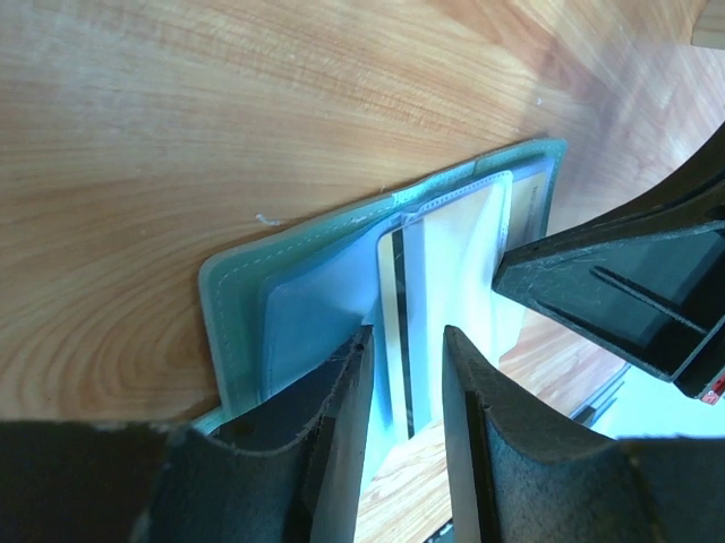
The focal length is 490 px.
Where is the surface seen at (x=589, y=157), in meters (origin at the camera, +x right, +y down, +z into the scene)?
(0.119, -0.060, 0.247)

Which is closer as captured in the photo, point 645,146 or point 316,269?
point 316,269

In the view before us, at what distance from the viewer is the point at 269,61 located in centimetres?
9.9

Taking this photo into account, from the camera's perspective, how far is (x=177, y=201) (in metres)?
0.097

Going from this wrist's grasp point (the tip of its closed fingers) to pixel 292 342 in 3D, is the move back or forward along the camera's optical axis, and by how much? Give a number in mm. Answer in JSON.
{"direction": "back", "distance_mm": 24}

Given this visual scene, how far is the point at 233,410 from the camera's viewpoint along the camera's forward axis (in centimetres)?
12.2

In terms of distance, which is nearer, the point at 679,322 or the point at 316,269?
the point at 316,269

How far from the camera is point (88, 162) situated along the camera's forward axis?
8.3 centimetres

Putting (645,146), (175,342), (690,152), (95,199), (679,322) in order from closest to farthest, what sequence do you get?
(95,199), (175,342), (679,322), (645,146), (690,152)

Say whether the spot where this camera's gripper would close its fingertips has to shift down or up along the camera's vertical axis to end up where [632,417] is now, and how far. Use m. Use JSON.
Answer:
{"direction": "down", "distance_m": 0.204}

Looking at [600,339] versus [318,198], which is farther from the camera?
[600,339]

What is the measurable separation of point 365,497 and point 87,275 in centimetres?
15.8

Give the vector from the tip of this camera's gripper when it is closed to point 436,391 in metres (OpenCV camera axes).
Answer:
(0.016, 0.028, 0.039)

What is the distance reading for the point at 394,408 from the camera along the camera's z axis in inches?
6.83

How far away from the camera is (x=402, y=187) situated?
144mm

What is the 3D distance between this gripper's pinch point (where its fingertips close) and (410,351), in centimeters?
1.9

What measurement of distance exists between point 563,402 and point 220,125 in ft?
1.405

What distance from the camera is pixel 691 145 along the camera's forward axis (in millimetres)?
432

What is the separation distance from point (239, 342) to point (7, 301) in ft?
0.147

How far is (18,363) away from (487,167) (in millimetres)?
142

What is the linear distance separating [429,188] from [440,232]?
1.5 centimetres

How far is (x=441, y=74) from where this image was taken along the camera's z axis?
13.7cm

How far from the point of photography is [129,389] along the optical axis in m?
0.105

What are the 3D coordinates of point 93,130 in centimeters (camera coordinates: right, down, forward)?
(-4.3, -2.2, 8.2)

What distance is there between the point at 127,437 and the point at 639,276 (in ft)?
0.591

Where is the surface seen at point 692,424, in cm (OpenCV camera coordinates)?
(46.8, 21.8, 64.6)

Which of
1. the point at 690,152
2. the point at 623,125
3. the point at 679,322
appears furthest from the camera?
the point at 690,152
